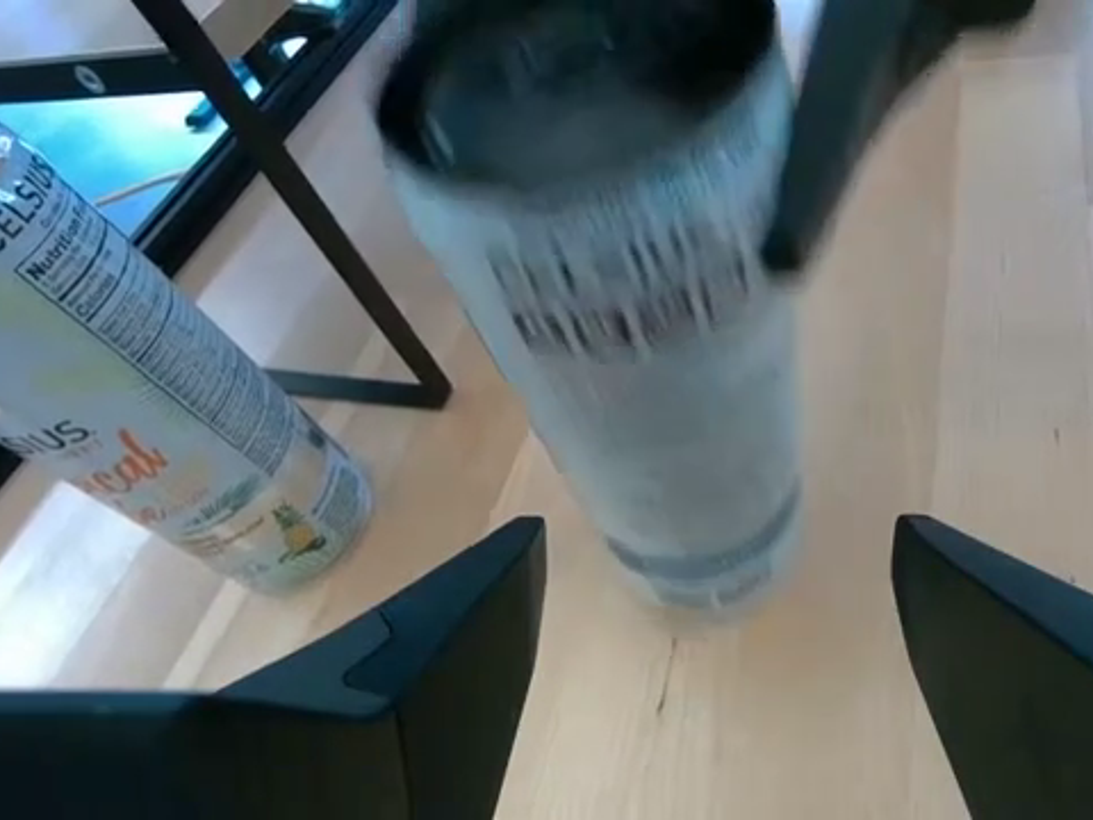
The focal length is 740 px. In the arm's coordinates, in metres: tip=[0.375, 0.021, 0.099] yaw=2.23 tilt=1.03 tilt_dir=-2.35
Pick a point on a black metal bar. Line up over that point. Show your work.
Black metal bar: pixel (274, 156)
Spot straight below the gripper: (770, 739)
Gap right in the picture: about -0.111 m
Gap up in the picture: about 0.125 m
Picture right, in the arm's axes = (cos(yaw), sin(yaw)) = (cos(2.23), sin(2.23)) = (-0.612, 0.790)
Picture up, in the arm's axes = (-sin(yaw), cos(yaw)) = (-0.790, -0.612)
Move = gap right * picture right + gap up * picture up = -0.111 * (-0.612, 0.790) + 0.125 * (-0.790, -0.612) = (-0.031, -0.164) m
New position = tip + move = (0.375, 0.021) + (-0.031, -0.164) = (0.344, -0.143) m
Distance to move = sqrt((-0.031)^2 + (-0.164)^2) = 0.167 m
Lined up to begin with (within 0.02 m)? 0.167 >= 0.02, so no
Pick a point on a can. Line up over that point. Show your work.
Can: pixel (80, 363)
Spot straight below the gripper: (770, 739)
Gap right in the picture: about -0.142 m
Gap up in the picture: about 0.060 m
Picture right, in the arm's axes = (cos(yaw), sin(yaw)) = (cos(2.23), sin(2.23)) = (-0.612, 0.790)
Picture up, in the arm's axes = (-sin(yaw), cos(yaw)) = (-0.790, -0.612)
Move = gap right * picture right + gap up * picture up = -0.142 * (-0.612, 0.790) + 0.060 * (-0.790, -0.612) = (0.040, -0.149) m
New position = tip + move = (0.375, 0.021) + (0.040, -0.149) = (0.415, -0.128) m
Distance to move = sqrt(0.040^2 + (-0.149)^2) = 0.154 m
Lined up to begin with (within 0.02 m)? 0.154 >= 0.02, so no
